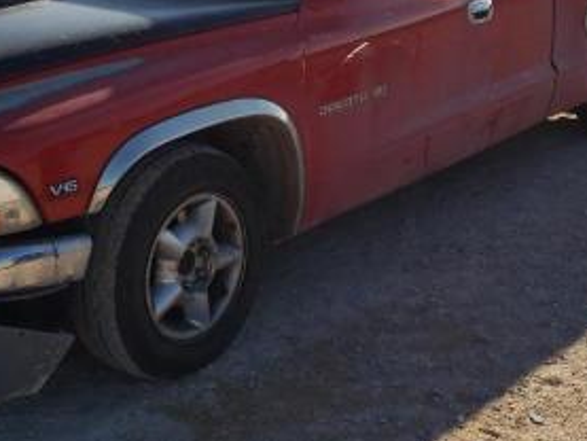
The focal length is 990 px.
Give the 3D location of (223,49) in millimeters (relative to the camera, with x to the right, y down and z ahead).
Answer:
(-214, -527, 3038)

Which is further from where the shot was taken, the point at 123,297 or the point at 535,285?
the point at 535,285

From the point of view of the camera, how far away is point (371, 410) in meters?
3.16

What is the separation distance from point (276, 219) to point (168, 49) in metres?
0.83

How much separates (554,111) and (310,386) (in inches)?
97.7

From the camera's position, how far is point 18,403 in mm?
3072

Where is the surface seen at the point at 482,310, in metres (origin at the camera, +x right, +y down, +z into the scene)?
(0.69, 0.33, 3.84)

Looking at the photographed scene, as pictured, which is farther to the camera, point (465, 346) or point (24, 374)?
point (465, 346)

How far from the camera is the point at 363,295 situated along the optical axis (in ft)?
12.9

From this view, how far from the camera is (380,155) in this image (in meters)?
3.78

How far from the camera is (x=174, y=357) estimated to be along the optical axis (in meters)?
3.10

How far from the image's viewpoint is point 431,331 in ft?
12.0

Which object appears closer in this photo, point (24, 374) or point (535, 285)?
point (24, 374)

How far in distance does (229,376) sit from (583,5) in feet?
9.65

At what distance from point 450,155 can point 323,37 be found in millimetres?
1079

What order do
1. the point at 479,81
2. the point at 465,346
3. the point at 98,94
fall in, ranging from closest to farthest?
the point at 98,94
the point at 465,346
the point at 479,81

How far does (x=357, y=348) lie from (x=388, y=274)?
651 millimetres

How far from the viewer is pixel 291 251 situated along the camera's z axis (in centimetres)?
429

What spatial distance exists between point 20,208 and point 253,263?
1.01 metres

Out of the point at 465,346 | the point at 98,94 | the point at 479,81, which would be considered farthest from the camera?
the point at 479,81

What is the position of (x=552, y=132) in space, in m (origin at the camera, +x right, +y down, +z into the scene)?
(1.54, -0.54, 6.16)

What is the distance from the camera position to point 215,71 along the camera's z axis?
2.99m

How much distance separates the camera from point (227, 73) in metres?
3.03
